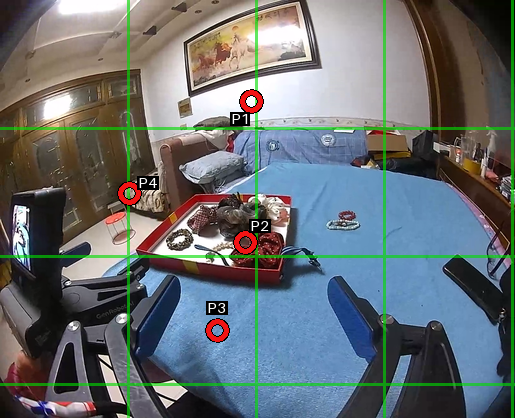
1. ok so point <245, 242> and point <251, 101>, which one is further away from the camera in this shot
point <251, 101>
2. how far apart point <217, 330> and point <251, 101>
2437 millimetres
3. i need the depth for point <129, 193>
2513 millimetres
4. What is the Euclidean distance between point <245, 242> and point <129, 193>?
2860 millimetres
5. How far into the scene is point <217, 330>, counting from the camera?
212 millimetres
